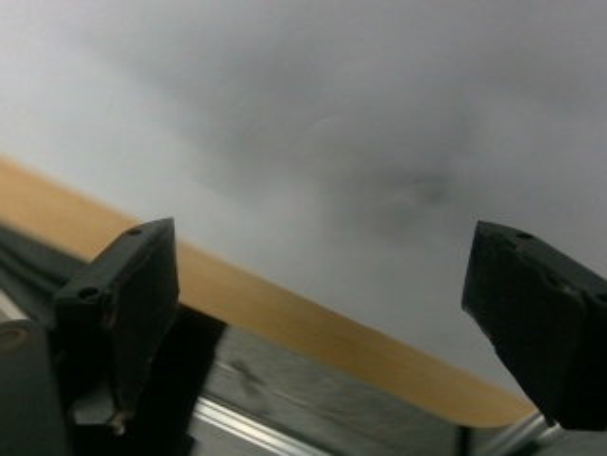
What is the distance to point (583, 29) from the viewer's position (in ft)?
0.329

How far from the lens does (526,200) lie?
120 mm

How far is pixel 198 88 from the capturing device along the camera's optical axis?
0.388ft

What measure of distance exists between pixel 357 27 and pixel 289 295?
0.309 ft

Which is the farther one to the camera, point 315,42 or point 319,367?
point 319,367

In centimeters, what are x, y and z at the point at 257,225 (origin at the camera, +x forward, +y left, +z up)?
(13.5, 1.5, 0.1)

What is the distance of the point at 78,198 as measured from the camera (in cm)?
14.9

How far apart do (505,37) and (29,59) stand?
135 millimetres

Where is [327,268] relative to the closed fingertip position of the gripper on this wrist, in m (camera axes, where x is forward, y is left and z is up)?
(0.026, -0.005, -0.007)

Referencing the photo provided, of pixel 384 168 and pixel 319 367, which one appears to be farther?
pixel 319 367

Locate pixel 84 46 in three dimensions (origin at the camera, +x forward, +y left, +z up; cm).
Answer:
(11.7, 6.5, 5.4)

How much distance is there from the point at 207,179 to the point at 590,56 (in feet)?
0.350

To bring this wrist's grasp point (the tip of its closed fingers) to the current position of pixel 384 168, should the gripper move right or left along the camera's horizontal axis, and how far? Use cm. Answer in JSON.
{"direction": "right", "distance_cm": 2.1}

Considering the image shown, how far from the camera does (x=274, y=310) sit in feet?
0.531

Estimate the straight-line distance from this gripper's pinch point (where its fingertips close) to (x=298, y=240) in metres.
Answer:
0.023

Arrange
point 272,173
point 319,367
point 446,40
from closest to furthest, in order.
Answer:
1. point 446,40
2. point 272,173
3. point 319,367

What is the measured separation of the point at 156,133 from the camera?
0.414ft

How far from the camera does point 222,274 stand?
0.515 feet

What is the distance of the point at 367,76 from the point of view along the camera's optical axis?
0.365 feet

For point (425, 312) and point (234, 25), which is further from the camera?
point (425, 312)

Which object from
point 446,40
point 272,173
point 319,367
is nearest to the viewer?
point 446,40

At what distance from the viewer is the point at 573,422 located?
73 mm

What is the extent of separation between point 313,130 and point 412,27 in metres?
0.036

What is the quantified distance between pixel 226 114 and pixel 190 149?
0.65 inches

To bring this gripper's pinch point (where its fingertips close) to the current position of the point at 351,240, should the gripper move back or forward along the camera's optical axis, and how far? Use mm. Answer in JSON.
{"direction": "forward", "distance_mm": 20}

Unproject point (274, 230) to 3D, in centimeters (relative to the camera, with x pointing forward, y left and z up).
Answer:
(13.5, 1.0, -0.1)

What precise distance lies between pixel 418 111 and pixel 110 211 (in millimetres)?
113
